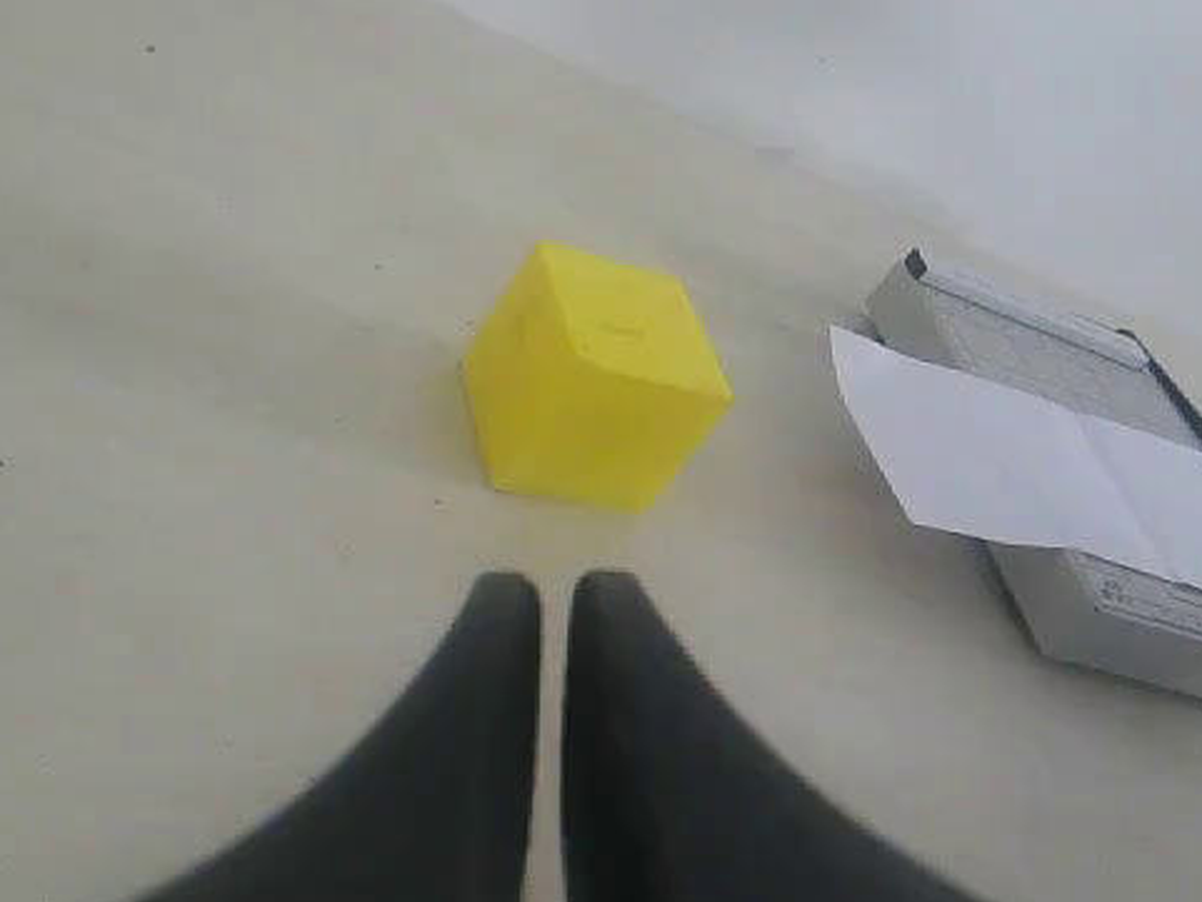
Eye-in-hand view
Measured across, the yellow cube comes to 9cm.
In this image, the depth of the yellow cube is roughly 37cm.
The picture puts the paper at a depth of 50cm.
